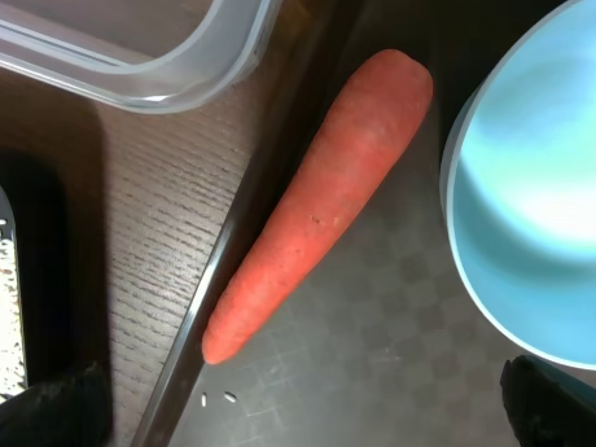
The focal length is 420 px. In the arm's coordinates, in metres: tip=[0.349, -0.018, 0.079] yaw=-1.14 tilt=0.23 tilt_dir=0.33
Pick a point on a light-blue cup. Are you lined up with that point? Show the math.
Light-blue cup: at (581, 161)
Where the gripper would land: (299, 282)
Gap right in the picture ≈ 0.112 m
Gap up in the picture ≈ 0.044 m
Picture right, in the arm's axes = (cos(yaw), sin(yaw)) = (cos(-1.14), sin(-1.14)) = (0.418, -0.909)
Picture up, in the arm's axes = (-sin(yaw), cos(yaw)) = (0.909, 0.418)
Move = gap right * picture right + gap up * picture up = 0.112 * (0.418, -0.909) + 0.044 * (0.909, 0.418) = (0.087, -0.083) m
Target = tip + move = (0.349, -0.018) + (0.087, -0.083) = (0.436, -0.101) m
Distance to move = sqrt(0.087^2 + (-0.083)^2) = 0.120 m
Lined up (within 0.02 m)? 0.120 >= 0.02, so no
